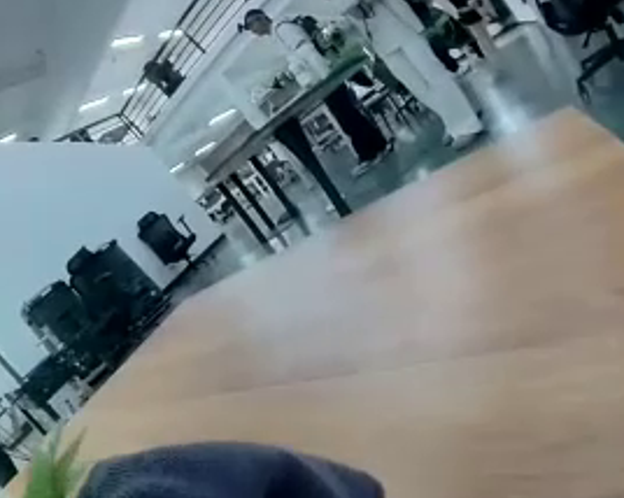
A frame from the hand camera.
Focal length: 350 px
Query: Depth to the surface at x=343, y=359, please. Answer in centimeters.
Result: 34.1
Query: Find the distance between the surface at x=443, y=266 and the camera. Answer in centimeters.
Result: 39.8
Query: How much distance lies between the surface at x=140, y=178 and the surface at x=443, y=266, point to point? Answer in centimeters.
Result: 546.7
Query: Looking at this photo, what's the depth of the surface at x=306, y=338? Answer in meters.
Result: 0.414
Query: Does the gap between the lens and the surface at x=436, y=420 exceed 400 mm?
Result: No.
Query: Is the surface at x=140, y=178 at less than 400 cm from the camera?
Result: No.
